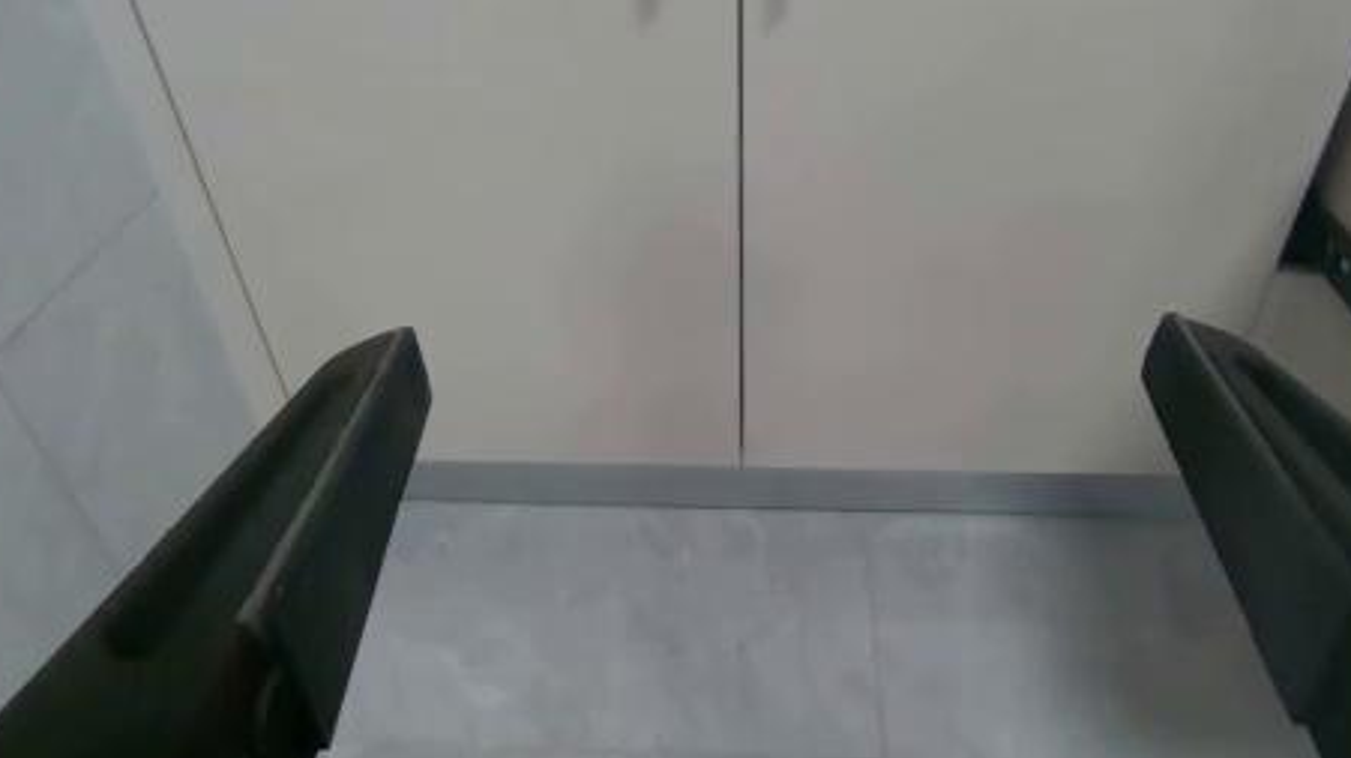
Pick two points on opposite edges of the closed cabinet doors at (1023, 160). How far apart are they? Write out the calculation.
True size ≈ 40.7 cm
Opposite edges: (744, 160), (1313, 160)
Size in the image = 1313 - 744 = 569 px
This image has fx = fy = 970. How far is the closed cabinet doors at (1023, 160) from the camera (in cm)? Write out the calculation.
Depth = focal length * true size / size in the image = 970 * 40.7 / 569 = 69.4 cm
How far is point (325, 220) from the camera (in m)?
0.76
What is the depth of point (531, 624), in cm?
92.4
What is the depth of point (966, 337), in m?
0.81
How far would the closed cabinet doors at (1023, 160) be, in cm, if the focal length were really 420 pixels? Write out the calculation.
Depth = focal length * true size / size in the image = 420 * 40.7 / 569 = 30.0 cm
